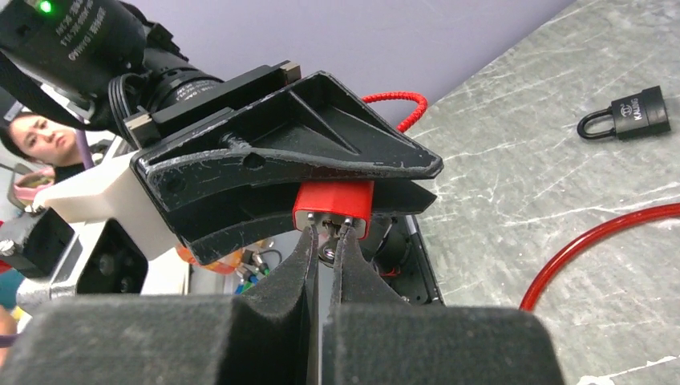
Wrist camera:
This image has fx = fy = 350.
<question>Along the viewing direction, how far away is the spot at pixel [100, 38]?</question>
<answer>173 millimeters.</answer>
<question>need distance the spot at pixel [100, 38] to the spot at pixel [638, 257]</question>
<answer>493 millimeters.</answer>
<question>Not the pixel distance, the real one: how far is the spot at pixel [248, 43] from the spot at pixel [504, 263]?</question>
<answer>526 millimeters.</answer>
